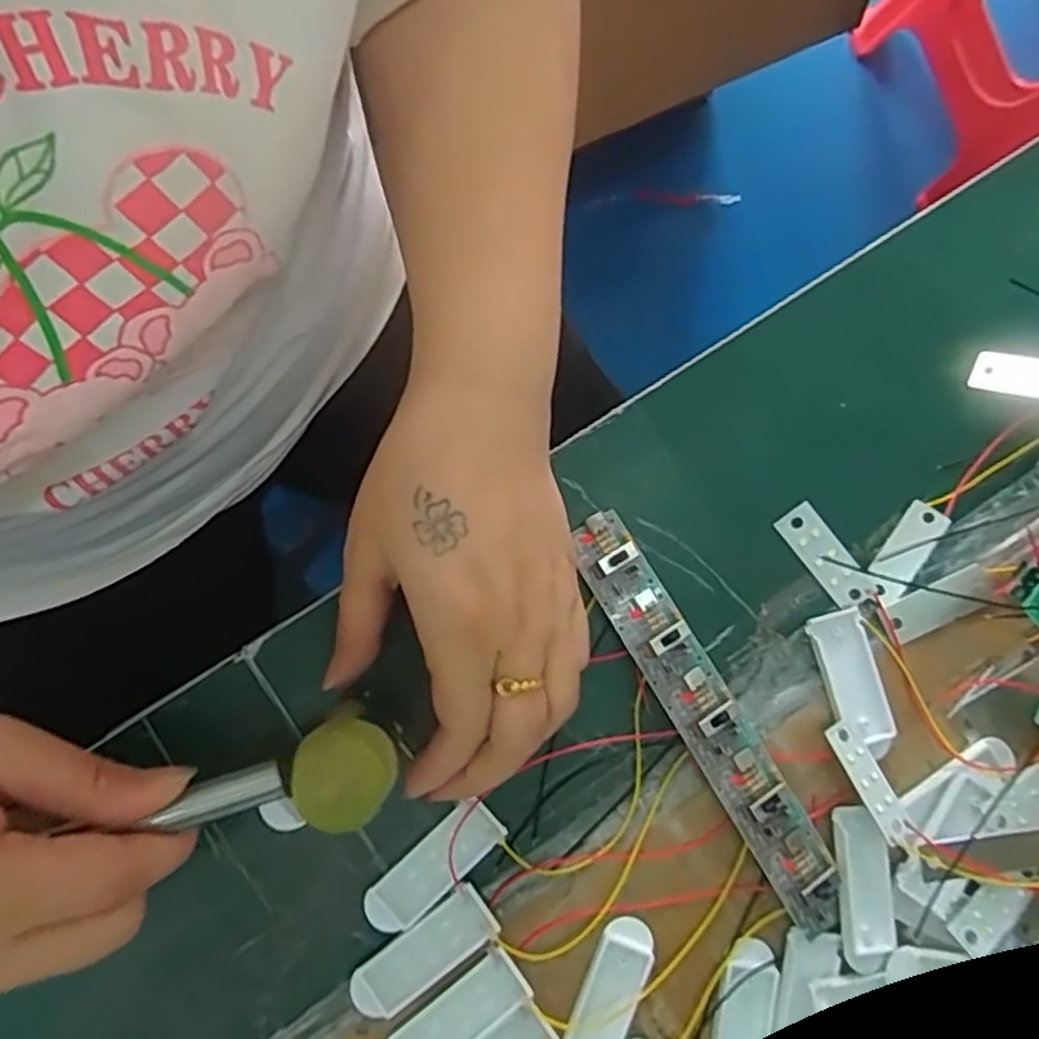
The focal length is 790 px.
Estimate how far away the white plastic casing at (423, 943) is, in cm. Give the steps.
Opposite edges: (355, 1008), (486, 904)
Real span ≈ 6.1 cm
Apparent span = √((486 - 355)² + (1008 - 904)²) = 167 px
Depth = focal length · real span / apparent span = 790 · 6.1 / 167 = 28.9 cm
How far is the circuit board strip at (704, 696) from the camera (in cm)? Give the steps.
Opposite edges: (587, 520), (833, 923)
Real span ≈ 17.9 cm
Apparent span = √((833 - 587)² + (923 - 520)²) = 472 px
Depth = focal length · real span / apparent span = 790 · 17.9 / 472 = 30.0 cm
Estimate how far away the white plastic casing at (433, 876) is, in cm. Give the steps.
Opposite edges: (370, 925), (491, 812)
Real span ≈ 6.1 cm
Apparent span = √((491 - 370)² + (925 - 812)²) = 166 px
Depth = focal length · real span / apparent span = 790 · 6.1 / 166 = 29.0 cm
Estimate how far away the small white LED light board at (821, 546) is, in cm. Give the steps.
Opposite edges: (789, 511), (862, 602)
Real span ≈ 4.7 cm
Apparent span = √((862 - 789)² + (602 - 511)²) = 117 px
Depth = focal length · real span / apparent span = 790 · 4.7 / 117 = 31.7 cm
